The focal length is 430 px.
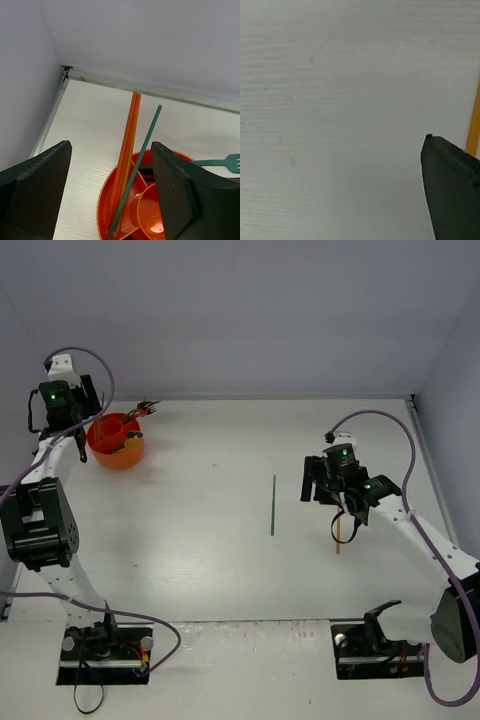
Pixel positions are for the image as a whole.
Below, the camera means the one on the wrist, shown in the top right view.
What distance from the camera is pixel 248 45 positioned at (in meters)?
0.271

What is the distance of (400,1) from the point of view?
0.261 metres

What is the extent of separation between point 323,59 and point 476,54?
0.304 ft

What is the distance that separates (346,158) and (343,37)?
3.03 inches

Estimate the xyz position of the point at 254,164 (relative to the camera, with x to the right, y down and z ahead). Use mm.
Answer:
(-70, 30, 286)

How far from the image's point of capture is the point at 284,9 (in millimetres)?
266

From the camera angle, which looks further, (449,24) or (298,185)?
(298,185)

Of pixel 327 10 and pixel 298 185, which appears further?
pixel 298 185

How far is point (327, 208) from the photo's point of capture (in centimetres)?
28.8

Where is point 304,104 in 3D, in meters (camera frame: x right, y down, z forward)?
(-0.036, -0.010, 0.276)

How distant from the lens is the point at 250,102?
0.912 ft

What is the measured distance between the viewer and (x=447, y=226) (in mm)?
122

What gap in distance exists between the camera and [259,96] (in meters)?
0.277

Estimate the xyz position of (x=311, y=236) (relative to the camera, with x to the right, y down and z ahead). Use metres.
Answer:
(-0.033, 0.077, 0.293)

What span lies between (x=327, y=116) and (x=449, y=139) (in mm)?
78

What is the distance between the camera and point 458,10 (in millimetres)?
260

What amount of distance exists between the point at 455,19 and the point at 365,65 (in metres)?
0.061

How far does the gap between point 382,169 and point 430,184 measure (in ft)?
0.463

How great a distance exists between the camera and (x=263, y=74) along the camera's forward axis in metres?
0.274

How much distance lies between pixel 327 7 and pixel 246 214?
0.487 ft
